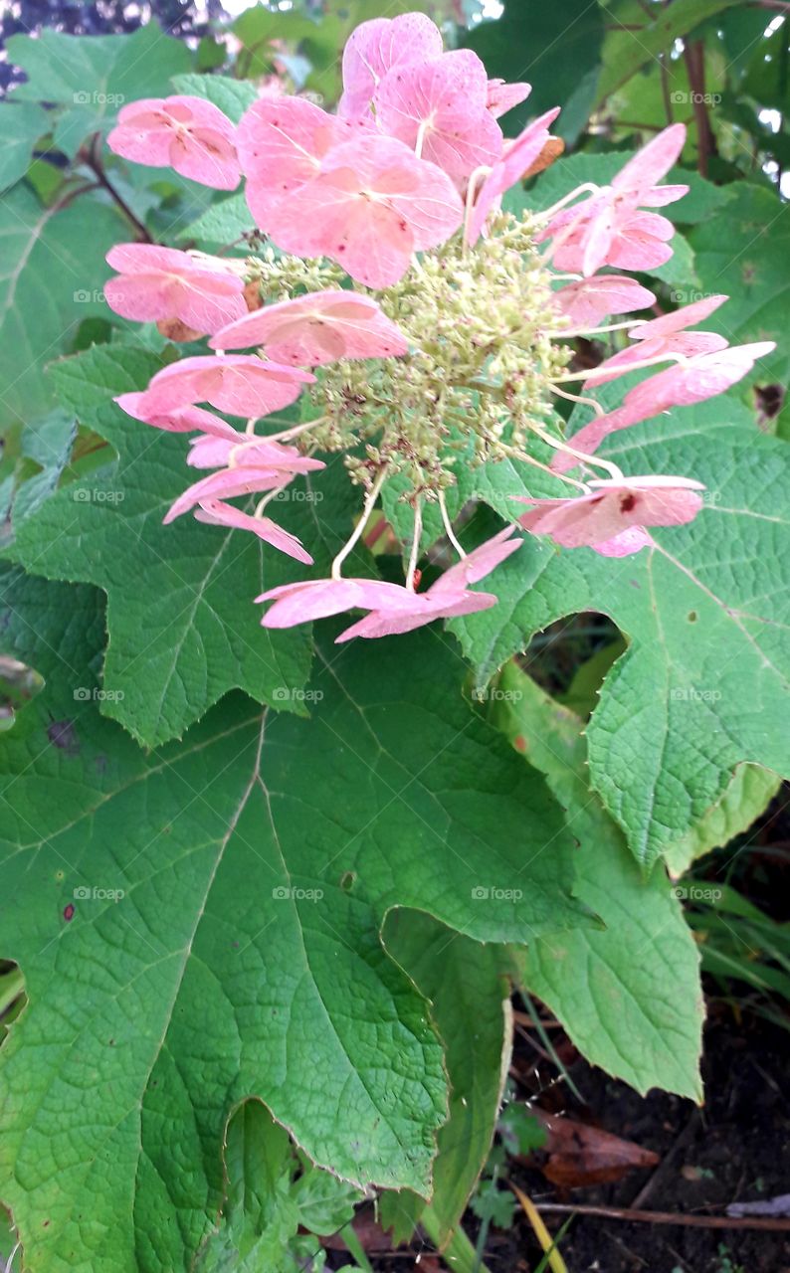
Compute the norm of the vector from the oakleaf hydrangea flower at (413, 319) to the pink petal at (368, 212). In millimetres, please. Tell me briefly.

Straight line: 22 millimetres.

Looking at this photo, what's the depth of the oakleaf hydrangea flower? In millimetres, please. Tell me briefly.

The camera is 222 millimetres from the oakleaf hydrangea flower.

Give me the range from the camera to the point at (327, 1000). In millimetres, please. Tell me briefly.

That's 300 millimetres.

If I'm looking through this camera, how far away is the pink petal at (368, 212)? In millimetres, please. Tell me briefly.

Maybe 206 millimetres.

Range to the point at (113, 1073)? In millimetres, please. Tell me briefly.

It's 297 millimetres away.

